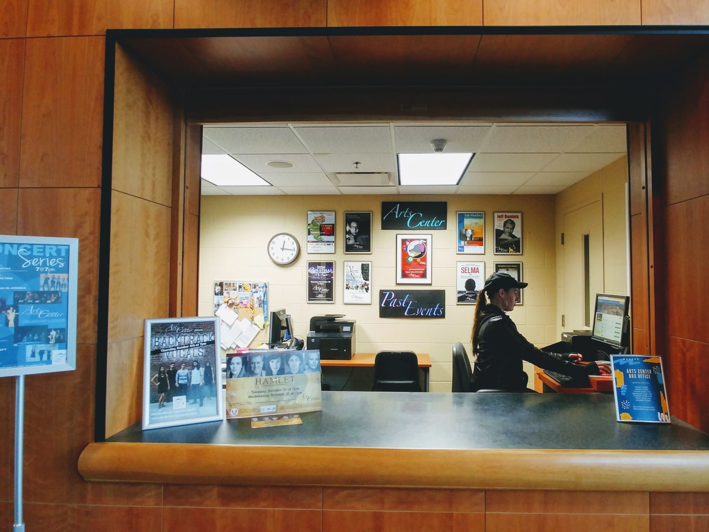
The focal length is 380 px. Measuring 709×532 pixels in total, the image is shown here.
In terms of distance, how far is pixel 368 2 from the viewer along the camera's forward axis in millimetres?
1373

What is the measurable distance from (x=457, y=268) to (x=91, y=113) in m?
3.76

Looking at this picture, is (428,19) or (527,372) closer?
(428,19)

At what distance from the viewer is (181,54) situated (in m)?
1.59

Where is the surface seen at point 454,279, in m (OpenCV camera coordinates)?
(1.23, 0.16, 4.49)

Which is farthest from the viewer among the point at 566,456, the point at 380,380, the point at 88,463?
the point at 380,380

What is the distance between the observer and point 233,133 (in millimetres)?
2837

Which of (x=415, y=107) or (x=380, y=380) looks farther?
(x=380, y=380)

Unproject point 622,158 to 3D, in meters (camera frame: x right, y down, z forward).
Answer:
(2.21, -0.87, 2.92)

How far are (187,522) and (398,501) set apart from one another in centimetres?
74

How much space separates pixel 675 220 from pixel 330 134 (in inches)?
83.3

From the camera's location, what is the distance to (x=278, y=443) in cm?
138

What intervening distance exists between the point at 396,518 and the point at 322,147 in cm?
255

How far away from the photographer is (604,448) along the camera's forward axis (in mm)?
1233

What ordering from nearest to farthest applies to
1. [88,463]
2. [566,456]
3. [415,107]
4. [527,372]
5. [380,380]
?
[566,456], [88,463], [415,107], [380,380], [527,372]

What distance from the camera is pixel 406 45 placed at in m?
1.44

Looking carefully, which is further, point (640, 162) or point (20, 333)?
point (640, 162)

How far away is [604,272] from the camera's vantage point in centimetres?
317

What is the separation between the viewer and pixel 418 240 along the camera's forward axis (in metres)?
4.55

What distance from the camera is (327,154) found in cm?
323

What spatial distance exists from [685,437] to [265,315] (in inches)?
164

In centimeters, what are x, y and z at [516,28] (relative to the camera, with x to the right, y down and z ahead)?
(59, -85, 132)

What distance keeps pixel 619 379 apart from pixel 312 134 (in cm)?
237
